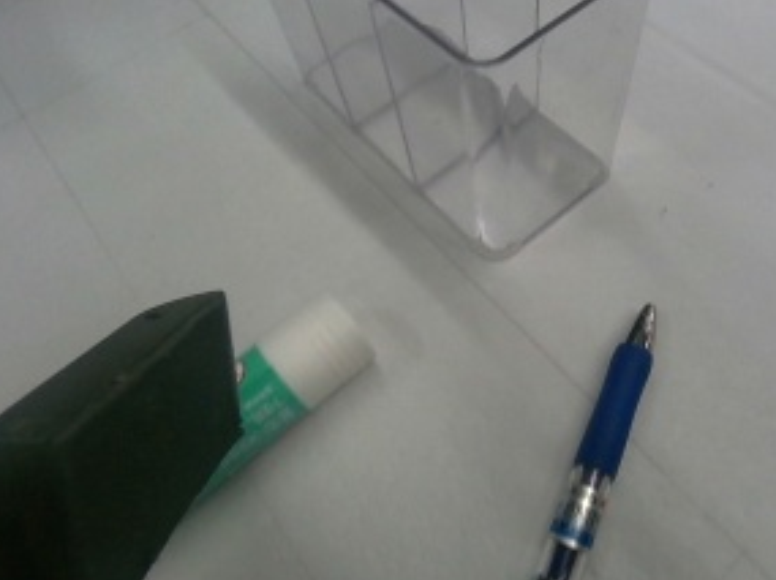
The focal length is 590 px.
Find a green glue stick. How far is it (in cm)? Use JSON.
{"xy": [309, 358], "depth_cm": 16.7}
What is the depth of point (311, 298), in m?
0.20
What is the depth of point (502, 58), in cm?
12.7
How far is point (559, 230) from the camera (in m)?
0.21
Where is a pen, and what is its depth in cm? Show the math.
Position in the image: (608, 426)
Edges: (578, 450), (620, 464)
Size in pixels = sqrt((620 - 578)^2 + (464 - 450)^2) = 44 px
True size: about 1.2 cm
Distance from the camera = focal length * true size / size in pixels = 590 * 1.2 / 44 = 16.1 cm
